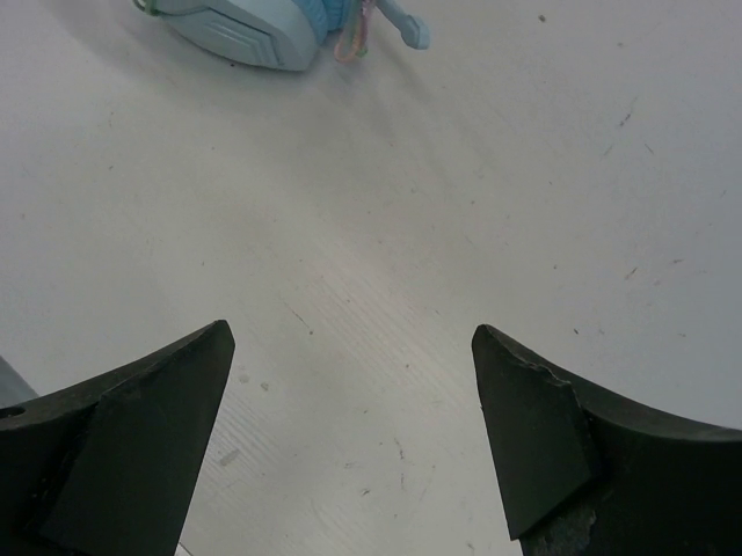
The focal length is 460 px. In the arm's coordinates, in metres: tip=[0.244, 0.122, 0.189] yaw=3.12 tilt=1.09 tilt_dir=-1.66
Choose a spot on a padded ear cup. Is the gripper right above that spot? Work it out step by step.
Padded ear cup: at (339, 22)
Where the gripper would land: (330, 355)
Gap right in the picture: about 0.000 m
Gap up in the picture: about 0.245 m
Picture right, in the arm's axes = (cos(yaw), sin(yaw)) = (cos(3.12), sin(3.12)) = (-1.000, 0.022)
Picture up, in the arm's axes = (-sin(yaw), cos(yaw)) = (-0.022, -1.000)
Move = gap right * picture right + gap up * picture up = 0.000 * (-1.000, 0.022) + 0.245 * (-0.022, -1.000) = (-0.005, -0.245) m
New position = tip + move = (0.244, 0.122) + (-0.005, -0.245) = (0.239, -0.123) m
Distance to move = sqrt((-0.005)^2 + (-0.245)^2) = 0.245 m
Lined up (within 0.02 m)? 0.245 >= 0.02, so no
